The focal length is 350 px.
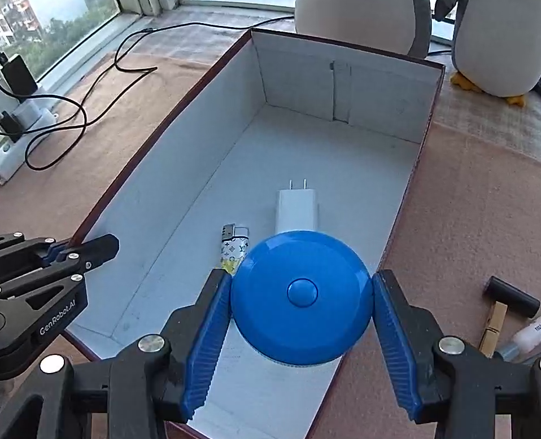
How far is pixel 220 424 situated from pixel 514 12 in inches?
17.86

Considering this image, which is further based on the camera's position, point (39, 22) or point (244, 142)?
point (39, 22)

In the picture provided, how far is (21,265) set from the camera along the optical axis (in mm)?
189

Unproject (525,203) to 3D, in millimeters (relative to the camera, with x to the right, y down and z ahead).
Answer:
(249, -10, 276)

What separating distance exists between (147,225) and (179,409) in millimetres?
229

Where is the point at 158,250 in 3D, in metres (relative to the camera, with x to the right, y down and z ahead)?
(-0.102, 0.030, 0.306)

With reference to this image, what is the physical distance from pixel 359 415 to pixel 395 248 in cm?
14.0

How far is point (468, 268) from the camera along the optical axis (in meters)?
0.26

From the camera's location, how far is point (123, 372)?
0.231 feet

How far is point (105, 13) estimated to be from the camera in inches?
21.27

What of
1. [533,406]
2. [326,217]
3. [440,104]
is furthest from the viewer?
[440,104]

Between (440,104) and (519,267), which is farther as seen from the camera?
(440,104)

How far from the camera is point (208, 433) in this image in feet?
0.51

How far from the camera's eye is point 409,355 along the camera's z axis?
75 mm

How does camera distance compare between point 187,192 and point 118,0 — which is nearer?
point 187,192

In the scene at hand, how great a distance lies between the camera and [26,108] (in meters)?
0.40

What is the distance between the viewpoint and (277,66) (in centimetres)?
33.1

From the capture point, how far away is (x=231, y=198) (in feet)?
1.08

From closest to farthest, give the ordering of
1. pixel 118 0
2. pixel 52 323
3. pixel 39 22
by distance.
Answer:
pixel 52 323 < pixel 39 22 < pixel 118 0

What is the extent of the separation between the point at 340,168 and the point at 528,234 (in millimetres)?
198

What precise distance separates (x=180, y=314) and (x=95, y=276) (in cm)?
17.8

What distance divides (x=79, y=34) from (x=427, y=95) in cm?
60.5

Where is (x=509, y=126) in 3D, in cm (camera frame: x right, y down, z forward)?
(27.8, -10.4, 32.7)
